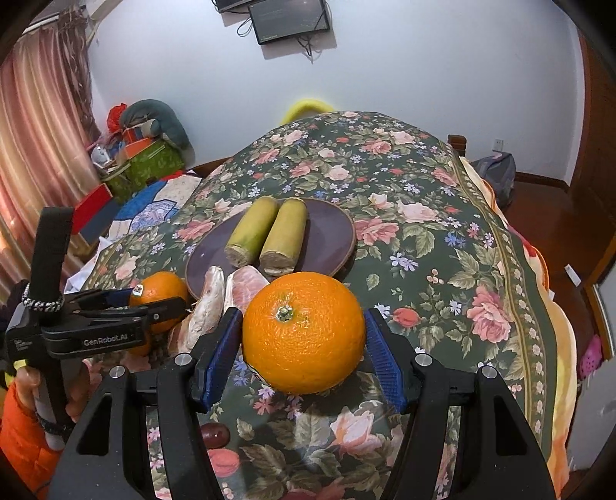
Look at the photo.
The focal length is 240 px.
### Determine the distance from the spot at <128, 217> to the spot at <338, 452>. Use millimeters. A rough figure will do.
1058 mm

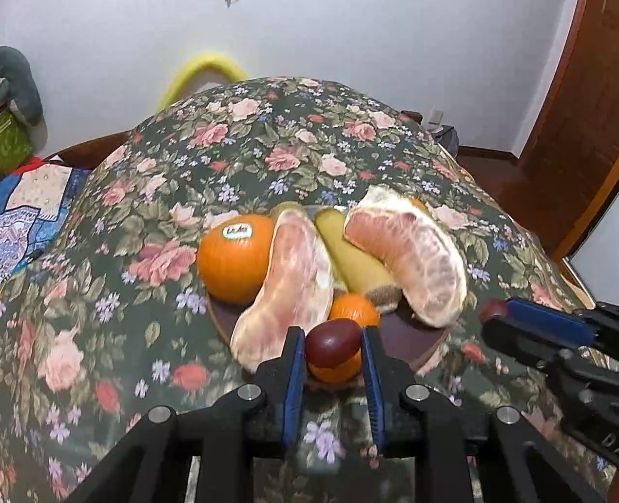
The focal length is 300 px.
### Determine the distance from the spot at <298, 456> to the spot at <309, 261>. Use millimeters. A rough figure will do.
120 mm

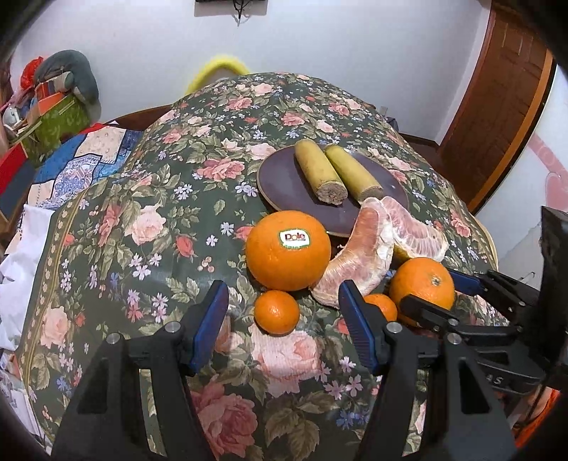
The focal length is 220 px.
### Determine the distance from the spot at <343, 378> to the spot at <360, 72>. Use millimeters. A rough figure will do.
1708 mm

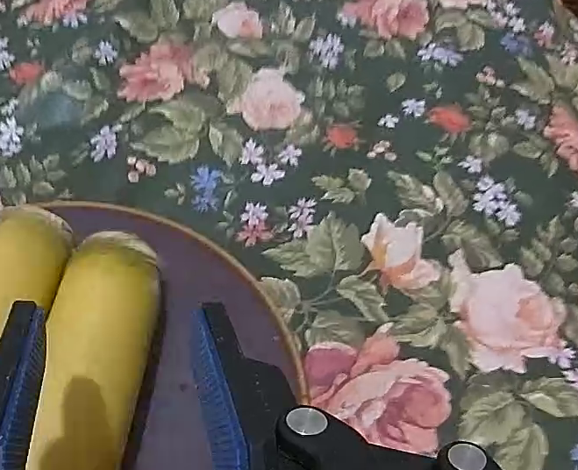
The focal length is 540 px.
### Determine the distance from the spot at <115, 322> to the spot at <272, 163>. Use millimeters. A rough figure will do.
132 mm

